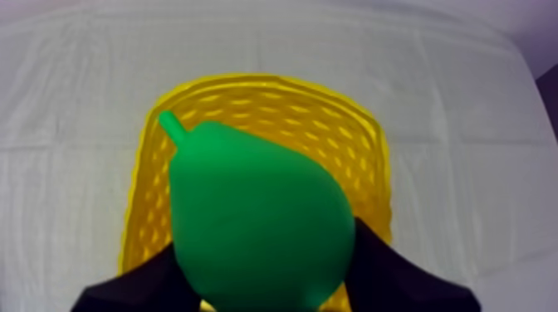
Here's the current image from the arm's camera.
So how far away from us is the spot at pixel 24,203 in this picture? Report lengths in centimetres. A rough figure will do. 26 cm.
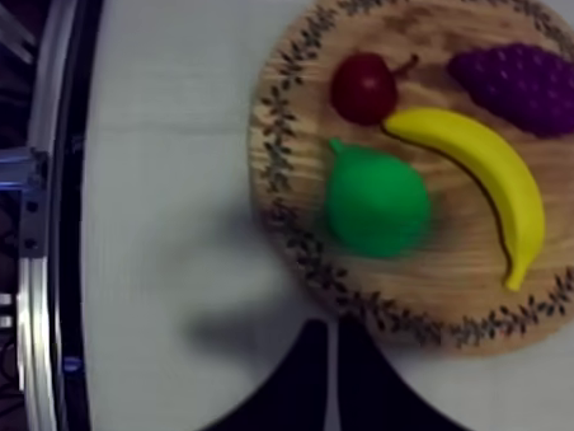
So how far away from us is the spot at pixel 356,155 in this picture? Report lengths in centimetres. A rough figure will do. 30 cm.
